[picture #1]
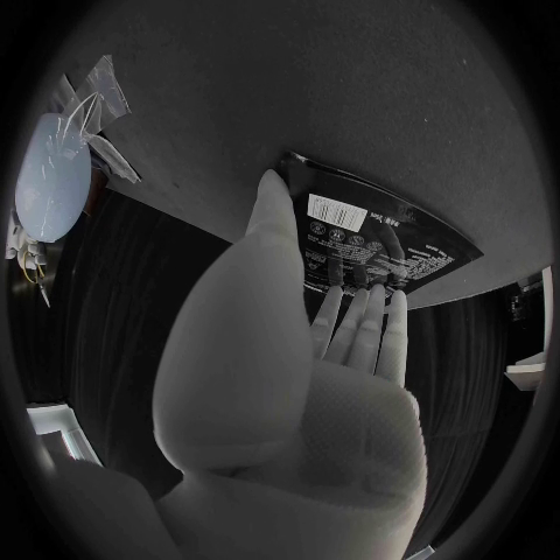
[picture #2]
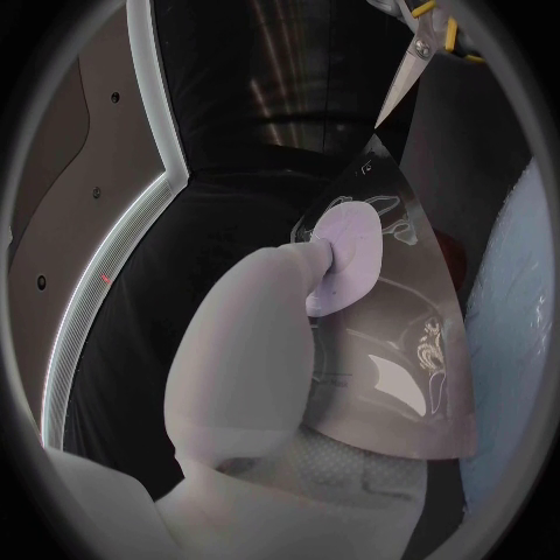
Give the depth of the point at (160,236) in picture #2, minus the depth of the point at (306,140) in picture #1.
0.894 meters
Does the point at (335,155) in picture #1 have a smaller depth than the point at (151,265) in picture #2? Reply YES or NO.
YES
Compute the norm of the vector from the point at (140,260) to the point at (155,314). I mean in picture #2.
0.486 meters
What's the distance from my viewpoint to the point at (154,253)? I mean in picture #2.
0.891 meters
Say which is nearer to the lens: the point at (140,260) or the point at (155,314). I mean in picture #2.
The point at (155,314)
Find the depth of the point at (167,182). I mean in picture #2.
1.078 meters
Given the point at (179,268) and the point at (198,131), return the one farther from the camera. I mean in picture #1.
The point at (179,268)
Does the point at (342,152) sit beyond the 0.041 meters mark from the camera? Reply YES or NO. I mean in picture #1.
YES
